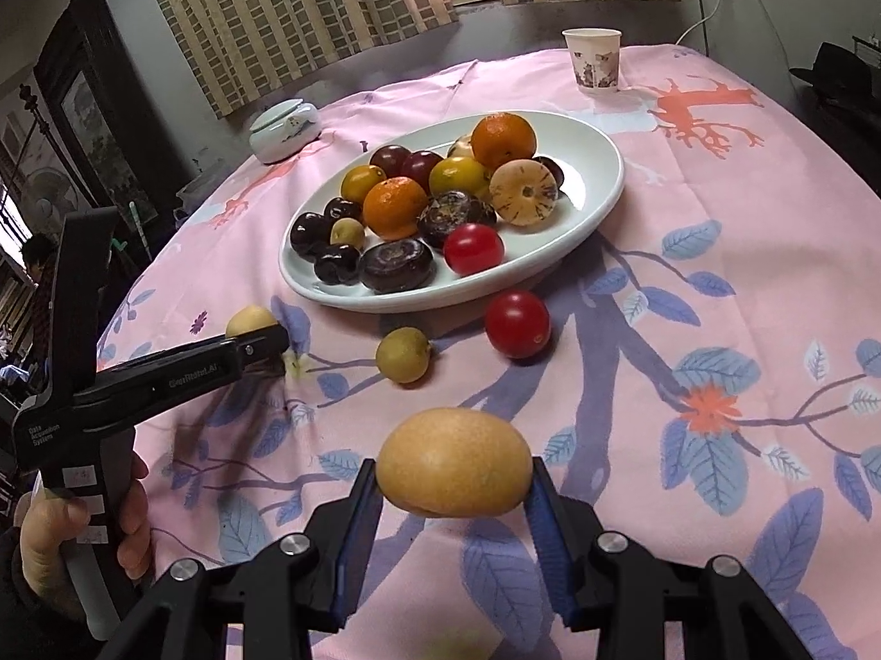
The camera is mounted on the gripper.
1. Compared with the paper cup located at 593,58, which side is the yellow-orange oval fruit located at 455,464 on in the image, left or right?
left
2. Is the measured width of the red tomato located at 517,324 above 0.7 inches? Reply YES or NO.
YES
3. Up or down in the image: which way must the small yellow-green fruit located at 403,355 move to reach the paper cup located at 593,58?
up
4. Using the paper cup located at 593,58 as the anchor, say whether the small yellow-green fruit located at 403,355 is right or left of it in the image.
left
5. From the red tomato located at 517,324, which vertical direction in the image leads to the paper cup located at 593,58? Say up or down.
up
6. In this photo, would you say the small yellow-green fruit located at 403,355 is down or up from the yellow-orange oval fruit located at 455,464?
up
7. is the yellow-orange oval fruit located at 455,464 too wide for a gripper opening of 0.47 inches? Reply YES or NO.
YES
